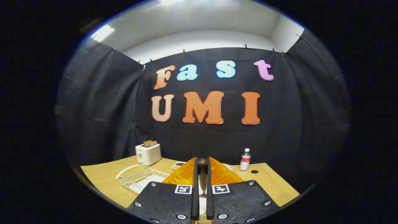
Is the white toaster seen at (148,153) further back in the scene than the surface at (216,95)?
nope
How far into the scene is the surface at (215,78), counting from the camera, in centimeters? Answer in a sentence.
The z-distance from the camera to the surface at (215,78) is 83 centimeters.
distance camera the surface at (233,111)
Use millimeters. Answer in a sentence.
In camera coordinates, the surface at (233,111) has a depth of 750 millimeters.
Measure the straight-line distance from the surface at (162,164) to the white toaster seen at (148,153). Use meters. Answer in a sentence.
The segment joining the surface at (162,164) and the white toaster seen at (148,153) has a length of 0.15 meters.
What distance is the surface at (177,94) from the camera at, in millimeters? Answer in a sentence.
The distance between the lens and the surface at (177,94) is 894 millimeters.
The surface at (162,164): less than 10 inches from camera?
nope
